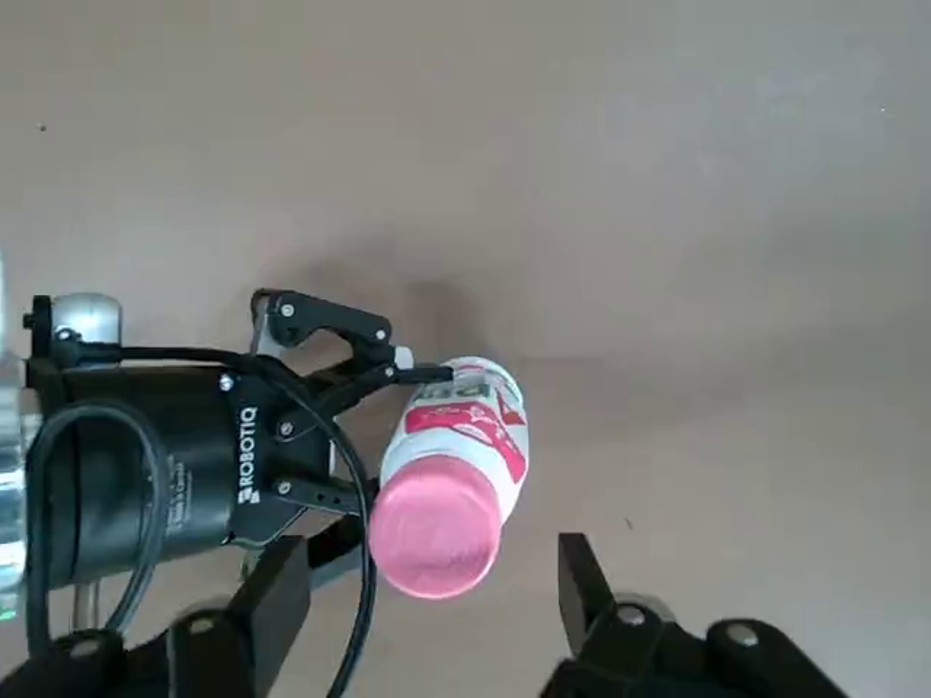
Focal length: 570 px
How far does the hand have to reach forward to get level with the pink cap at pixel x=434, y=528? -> 1.2cm
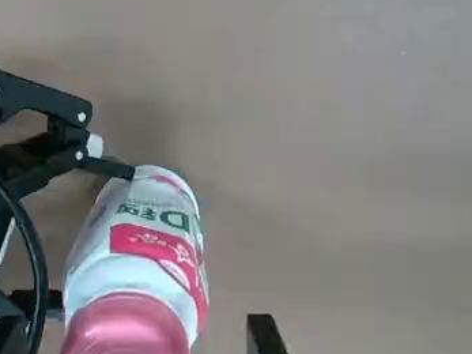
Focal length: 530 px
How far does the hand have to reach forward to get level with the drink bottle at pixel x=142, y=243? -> 3.6cm
